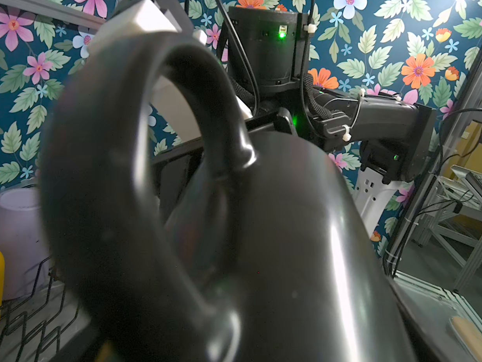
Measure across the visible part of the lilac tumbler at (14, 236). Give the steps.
Actual size: about 15.0 cm
Edges: (6, 190), (24, 295)
Size in the image = sqrt((24 - 6)^2 + (295 - 190)^2) = 107 px
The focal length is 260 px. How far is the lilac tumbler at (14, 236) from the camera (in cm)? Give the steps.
Depth = focal length * actual size / size in the image = 260 * 15.0 / 107 = 36.4 cm
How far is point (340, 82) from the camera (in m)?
0.758
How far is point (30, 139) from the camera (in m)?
0.647
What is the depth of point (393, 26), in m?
0.713
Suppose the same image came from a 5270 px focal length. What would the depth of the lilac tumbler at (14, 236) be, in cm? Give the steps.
Depth = focal length * actual size / size in the image = 5270 * 15.0 / 107 = 738.8 cm
